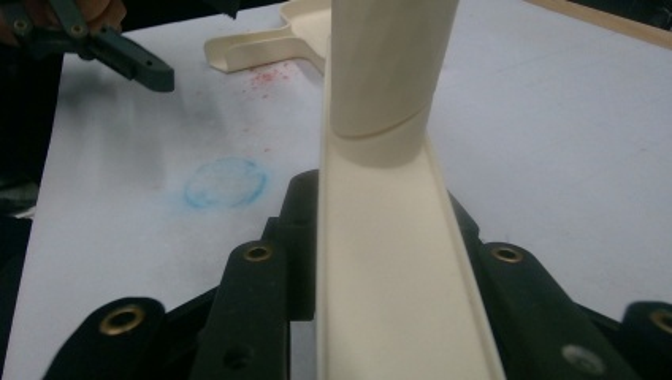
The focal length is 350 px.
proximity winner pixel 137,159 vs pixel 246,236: Pixel 246,236
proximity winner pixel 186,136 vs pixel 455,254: Pixel 455,254
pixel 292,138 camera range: 233 mm
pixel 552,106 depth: 247 mm
